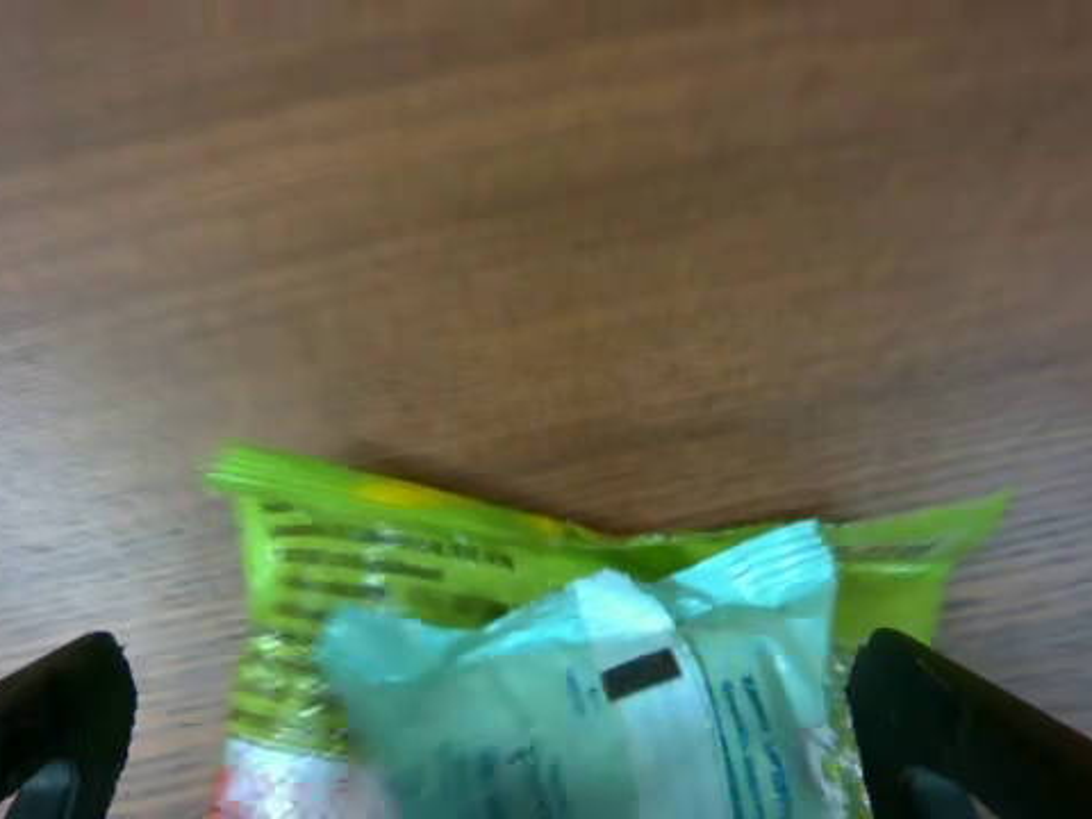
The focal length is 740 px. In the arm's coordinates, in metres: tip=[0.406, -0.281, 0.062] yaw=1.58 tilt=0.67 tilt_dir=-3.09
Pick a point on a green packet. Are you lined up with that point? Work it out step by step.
Green packet: pixel (360, 538)
Spot straight below the gripper: (494, 651)
Error right in the image ≈ -0.026 m
Error up in the image ≈ 0.018 m
Image right, in the arm's axes = (cos(yaw), sin(yaw)) = (cos(1.58), sin(1.58)) = (-0.009, 1.000)
Image up, in the arm's axes = (-sin(yaw), cos(yaw)) = (-1.000, -0.009)
Move = error right × image right + error up × image up = -0.026 × (-0.009, 1.000) + 0.018 × (-1.000, -0.009) = (-0.018, -0.026) m
Goal = tip + move = (0.406, -0.281) + (-0.018, -0.026) = (0.388, -0.307) m
Length of the move = √((-0.018)² + (-0.026)²) = 0.032 m
Lined up (within 0.02 m)? 0.032 ≥ 0.02, so no
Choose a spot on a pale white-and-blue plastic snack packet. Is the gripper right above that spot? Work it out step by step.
Pale white-and-blue plastic snack packet: pixel (626, 704)
Spot straight below the gripper: (494, 651)
Error right in the image ≈ 0.020 m
Error up in the image ≈ -0.007 m
Image right, in the arm's axes = (cos(yaw), sin(yaw)) = (cos(1.58), sin(1.58)) = (-0.009, 1.000)
Image up, in the arm's axes = (-sin(yaw), cos(yaw)) = (-1.000, -0.009)
Move = error right × image right + error up × image up = 0.020 × (-0.009, 1.000) + (-0.007) × (-1.000, -0.009) = (0.007, 0.020) m
Goal = tip + move = (0.406, -0.281) + (0.007, 0.020) = (0.413, -0.261) m
Length of the move = √(0.007² + 0.020²) = 0.021 m
Lined up (within 0.02 m)? 0.021 ≥ 0.02, so no
